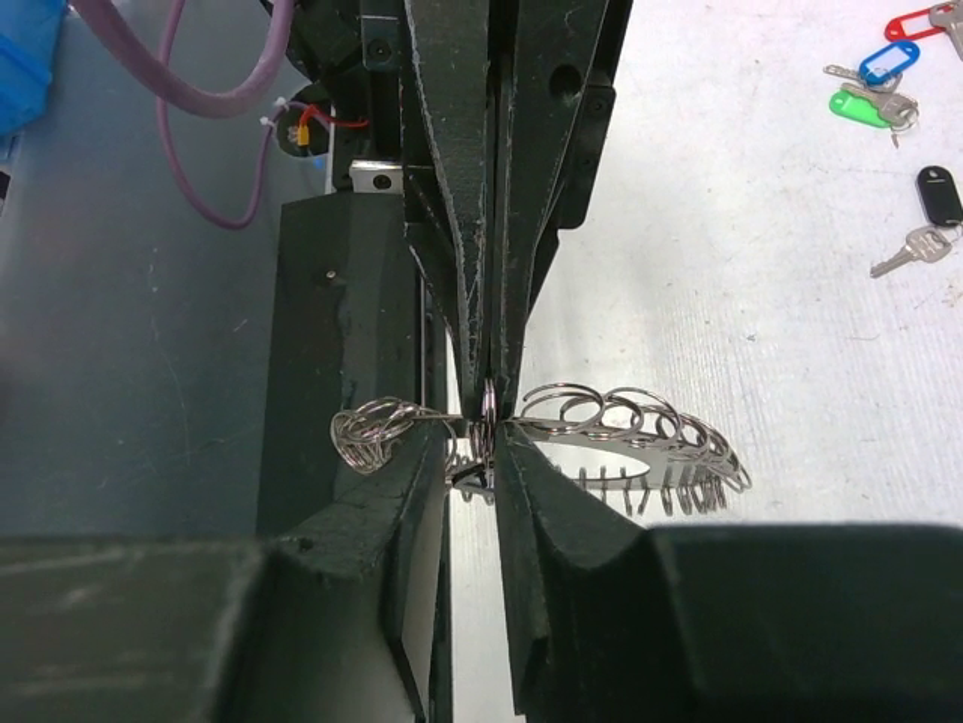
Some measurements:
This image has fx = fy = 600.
(1) Can you tell me whether moving the gripper 100 millimeters forward would leave its fingertips short of the black tag at (935,181)? (Y/N)
Solution: Y
(2) Can you say whether the gripper must move left to come in line with the small silver key at (927,244), which is not moving? (Y/N)
Solution: N
(3) If the robot's other arm moved the black tag at (935,181) into line with this gripper, toward which side of the image would it move it?
Solution: left
